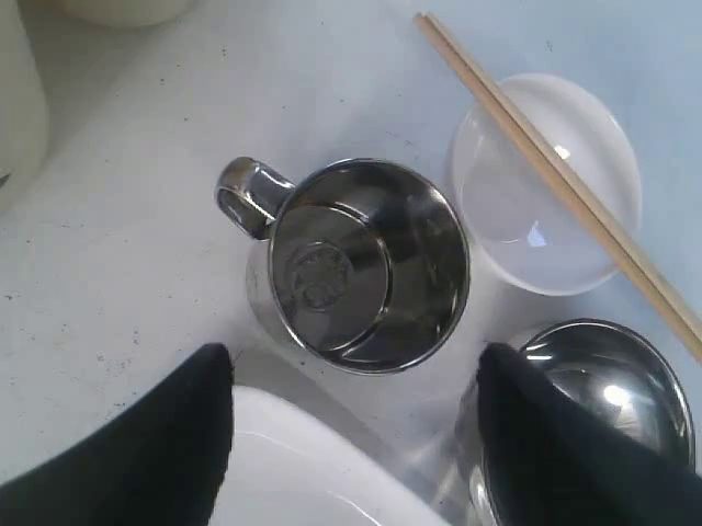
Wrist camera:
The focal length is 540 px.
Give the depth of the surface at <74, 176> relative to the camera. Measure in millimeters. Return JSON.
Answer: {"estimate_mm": 245}
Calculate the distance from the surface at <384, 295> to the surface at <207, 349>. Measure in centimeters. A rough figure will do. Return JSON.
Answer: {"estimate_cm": 18}
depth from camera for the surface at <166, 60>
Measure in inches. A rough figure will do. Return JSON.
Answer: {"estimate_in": 11}
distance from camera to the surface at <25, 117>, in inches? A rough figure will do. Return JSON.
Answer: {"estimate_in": 8}
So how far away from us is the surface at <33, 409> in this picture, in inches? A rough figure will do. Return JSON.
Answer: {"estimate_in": 9}
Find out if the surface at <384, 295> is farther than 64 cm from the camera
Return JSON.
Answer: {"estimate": false}
